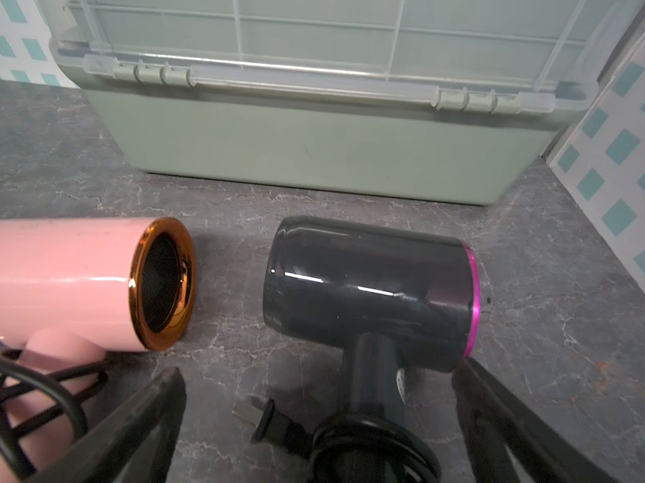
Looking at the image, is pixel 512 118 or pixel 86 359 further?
pixel 512 118

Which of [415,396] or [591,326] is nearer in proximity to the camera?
[415,396]

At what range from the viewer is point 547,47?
189mm

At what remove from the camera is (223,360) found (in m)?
0.177

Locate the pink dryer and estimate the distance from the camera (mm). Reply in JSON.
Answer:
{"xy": [37, 281], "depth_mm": 137}

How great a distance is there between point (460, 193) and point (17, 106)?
0.621 meters

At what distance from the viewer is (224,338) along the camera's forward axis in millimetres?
186

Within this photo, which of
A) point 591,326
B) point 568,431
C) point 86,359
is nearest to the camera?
point 86,359

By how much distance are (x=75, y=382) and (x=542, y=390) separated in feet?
0.877

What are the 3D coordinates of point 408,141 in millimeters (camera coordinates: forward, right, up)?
(234, 74, 81)

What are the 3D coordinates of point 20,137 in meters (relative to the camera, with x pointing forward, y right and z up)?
(0.328, -0.385, 0.123)

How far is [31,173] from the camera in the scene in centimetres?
28.4

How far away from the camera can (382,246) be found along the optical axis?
15.6 centimetres

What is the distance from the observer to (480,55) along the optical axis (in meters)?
0.194

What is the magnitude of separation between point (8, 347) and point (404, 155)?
29.5 cm

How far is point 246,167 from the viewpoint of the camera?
273 millimetres

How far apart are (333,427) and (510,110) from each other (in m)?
0.226

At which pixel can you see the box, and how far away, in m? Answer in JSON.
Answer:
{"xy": [310, 138], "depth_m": 0.240}

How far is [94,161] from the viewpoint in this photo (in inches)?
12.01
